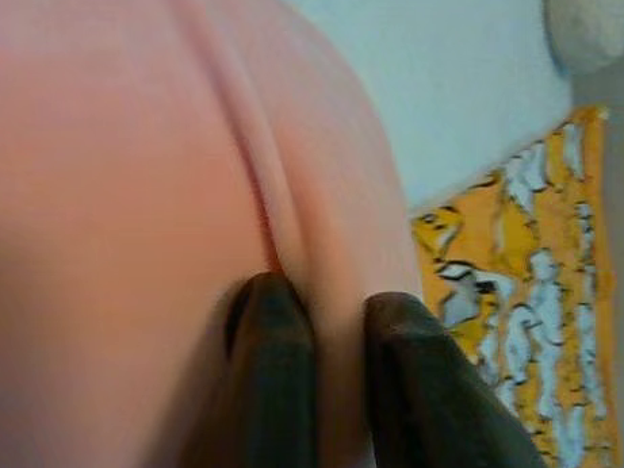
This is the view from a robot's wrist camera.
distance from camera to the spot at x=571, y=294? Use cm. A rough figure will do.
91 centimeters

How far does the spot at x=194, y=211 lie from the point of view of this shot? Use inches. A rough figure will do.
4 inches

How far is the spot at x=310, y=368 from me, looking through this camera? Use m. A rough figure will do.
0.07 meters

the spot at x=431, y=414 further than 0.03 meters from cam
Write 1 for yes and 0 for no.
1

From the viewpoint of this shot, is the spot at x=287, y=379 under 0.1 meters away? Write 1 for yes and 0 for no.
1

